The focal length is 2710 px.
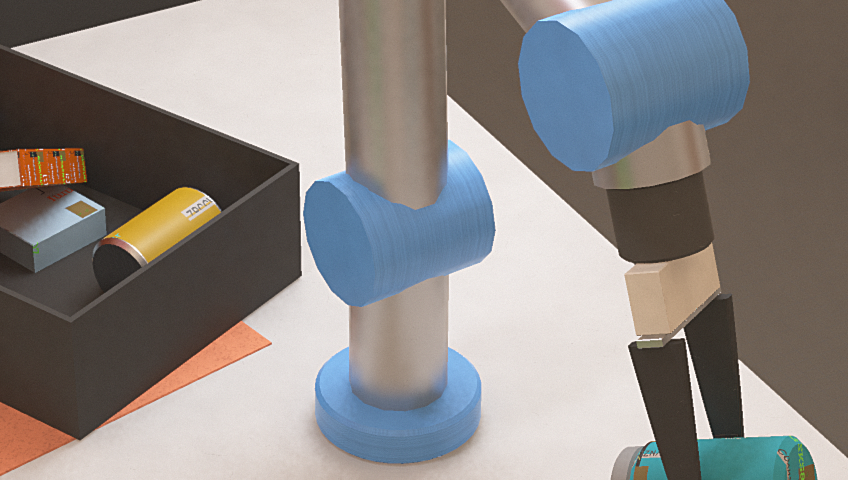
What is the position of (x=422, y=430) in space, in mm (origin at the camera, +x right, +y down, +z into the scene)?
(-1, 155, 2213)

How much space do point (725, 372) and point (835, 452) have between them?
361 millimetres

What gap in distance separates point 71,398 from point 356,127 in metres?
0.35

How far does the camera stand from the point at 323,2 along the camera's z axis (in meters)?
2.88

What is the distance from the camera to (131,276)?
2237 mm

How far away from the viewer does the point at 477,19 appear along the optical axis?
4.13 m

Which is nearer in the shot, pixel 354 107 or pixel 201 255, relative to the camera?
pixel 354 107

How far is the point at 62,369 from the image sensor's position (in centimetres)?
221.7

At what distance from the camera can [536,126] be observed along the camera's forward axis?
1.85m

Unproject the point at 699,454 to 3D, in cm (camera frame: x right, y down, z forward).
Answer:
(19.1, 14.9, 188.4)

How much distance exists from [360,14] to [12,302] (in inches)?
15.82

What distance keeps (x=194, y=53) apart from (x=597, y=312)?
60.2 centimetres

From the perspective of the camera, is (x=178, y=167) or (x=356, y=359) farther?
(x=178, y=167)

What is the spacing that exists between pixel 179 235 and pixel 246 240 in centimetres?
6.7

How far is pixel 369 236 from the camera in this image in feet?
6.91

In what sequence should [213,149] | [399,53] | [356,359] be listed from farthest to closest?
[213,149], [356,359], [399,53]

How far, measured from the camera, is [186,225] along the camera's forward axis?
2393mm

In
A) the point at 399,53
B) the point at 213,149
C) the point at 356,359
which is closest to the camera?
the point at 399,53

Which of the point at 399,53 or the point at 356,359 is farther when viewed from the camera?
the point at 356,359

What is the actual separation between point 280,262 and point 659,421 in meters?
0.64

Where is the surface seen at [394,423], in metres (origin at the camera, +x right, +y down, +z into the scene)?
(-0.024, 0.150, 2.218)

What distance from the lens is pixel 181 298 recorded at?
2.30 metres

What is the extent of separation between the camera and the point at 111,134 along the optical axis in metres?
2.51
